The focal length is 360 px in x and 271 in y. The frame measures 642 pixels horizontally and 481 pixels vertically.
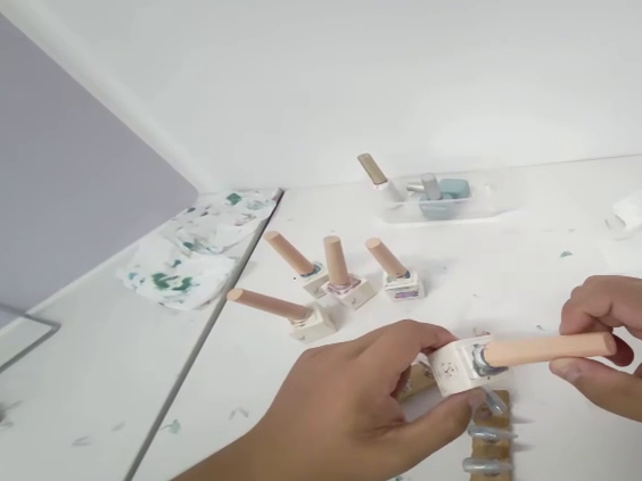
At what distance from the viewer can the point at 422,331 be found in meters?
0.171

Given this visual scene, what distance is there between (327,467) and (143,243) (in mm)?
375

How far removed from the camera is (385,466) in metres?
0.149

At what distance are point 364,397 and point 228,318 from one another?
24.9 centimetres

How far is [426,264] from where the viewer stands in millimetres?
343

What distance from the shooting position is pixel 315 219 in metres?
0.467

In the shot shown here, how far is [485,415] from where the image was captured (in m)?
0.204

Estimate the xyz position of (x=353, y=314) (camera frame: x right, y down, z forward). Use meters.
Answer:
(0.026, 0.086, 0.326)

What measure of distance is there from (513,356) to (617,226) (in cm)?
26.9

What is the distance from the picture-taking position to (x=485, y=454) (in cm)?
18.7

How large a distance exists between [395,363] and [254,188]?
43.6 centimetres

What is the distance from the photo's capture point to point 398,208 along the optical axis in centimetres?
43.4

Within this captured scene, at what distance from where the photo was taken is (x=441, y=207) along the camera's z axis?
375 mm

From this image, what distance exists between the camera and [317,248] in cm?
42.9

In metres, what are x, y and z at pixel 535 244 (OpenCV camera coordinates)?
(0.202, 0.002, 0.312)

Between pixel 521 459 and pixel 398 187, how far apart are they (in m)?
0.379

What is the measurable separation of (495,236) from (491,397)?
8.35 inches

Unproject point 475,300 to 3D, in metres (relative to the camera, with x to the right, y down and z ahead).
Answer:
(0.126, 0.068, 0.289)
